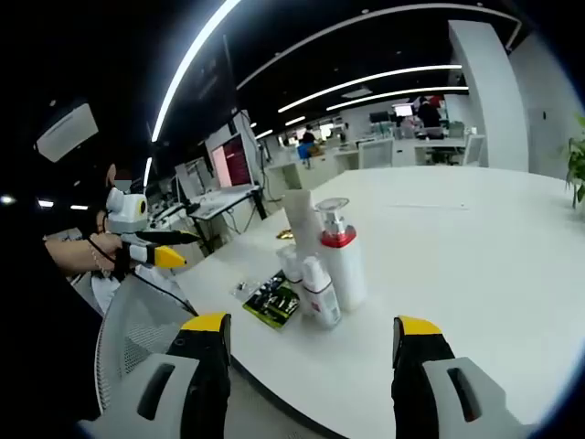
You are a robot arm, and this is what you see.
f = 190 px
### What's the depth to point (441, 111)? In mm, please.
3491 millimeters

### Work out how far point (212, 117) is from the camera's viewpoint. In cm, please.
62.1 centimeters

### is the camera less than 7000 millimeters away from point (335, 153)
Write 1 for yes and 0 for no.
1

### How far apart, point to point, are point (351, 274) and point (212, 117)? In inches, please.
30.1 inches

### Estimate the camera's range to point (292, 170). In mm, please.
3622 millimeters

